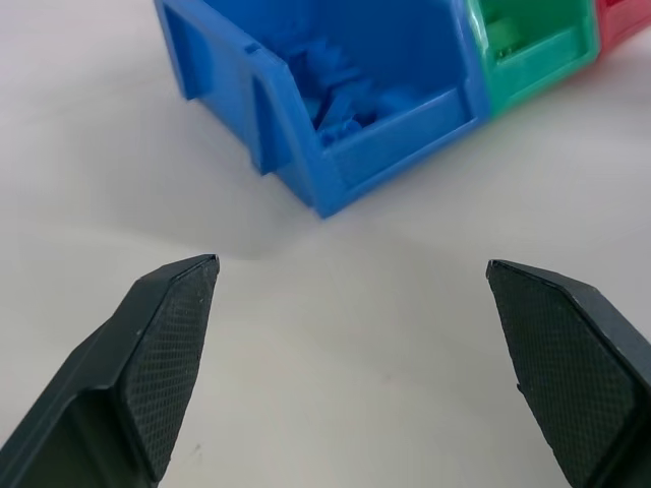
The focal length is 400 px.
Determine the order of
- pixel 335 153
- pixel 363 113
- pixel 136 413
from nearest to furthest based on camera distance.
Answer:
pixel 136 413
pixel 335 153
pixel 363 113

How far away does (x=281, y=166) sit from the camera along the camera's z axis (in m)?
0.218

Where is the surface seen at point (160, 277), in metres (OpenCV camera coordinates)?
(-0.032, 0.006, 0.078)

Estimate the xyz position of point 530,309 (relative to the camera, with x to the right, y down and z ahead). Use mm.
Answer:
(43, 13, 83)

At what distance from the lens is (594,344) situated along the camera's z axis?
0.210ft

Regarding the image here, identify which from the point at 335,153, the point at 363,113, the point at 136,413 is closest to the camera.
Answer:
the point at 136,413

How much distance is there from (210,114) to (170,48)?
0.047m

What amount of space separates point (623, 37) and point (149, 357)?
350mm

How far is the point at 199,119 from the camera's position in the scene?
279 mm

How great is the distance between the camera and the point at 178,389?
0.076m

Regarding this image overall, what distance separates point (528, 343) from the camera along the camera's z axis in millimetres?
83

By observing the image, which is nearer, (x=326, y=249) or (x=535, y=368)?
(x=535, y=368)

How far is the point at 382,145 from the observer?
181 mm

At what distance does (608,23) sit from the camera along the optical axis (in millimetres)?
260

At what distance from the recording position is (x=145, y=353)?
0.063m

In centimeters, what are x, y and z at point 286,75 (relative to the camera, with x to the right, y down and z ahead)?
(-1.7, -7.5, 17.7)

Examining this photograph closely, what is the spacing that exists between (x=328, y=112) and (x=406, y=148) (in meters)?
0.077

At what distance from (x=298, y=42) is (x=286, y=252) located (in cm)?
17.8

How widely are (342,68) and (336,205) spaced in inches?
4.78

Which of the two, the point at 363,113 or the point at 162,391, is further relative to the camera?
the point at 363,113

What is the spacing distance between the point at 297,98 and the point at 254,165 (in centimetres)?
5.3

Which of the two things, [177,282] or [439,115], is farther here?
[439,115]

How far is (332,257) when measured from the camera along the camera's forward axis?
0.648 feet
